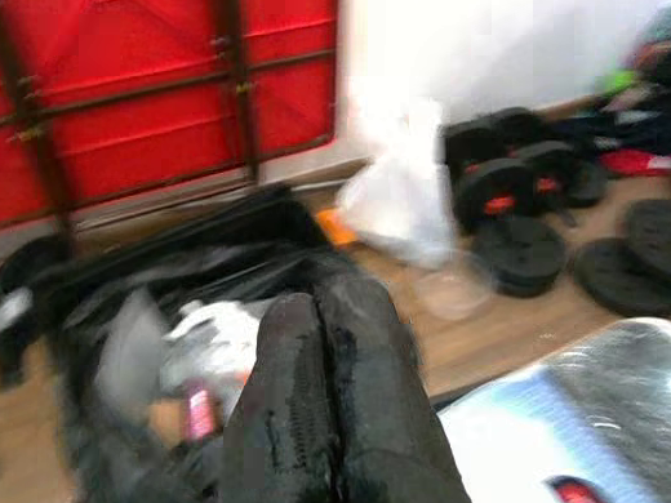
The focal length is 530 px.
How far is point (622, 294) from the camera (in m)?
1.07
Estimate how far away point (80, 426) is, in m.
0.67
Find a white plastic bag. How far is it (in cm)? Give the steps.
Location: (395, 201)
Edge pixels: (339, 192), (446, 182)
Size in pixels = sqrt((446 - 339)^2 + (192 - 182)^2) = 107 px
Actual size ≈ 23.7 cm
Distance = focal length * actual size / size in pixels = 530 * 23.7 / 107 = 117.4 cm
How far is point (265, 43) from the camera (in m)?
1.03
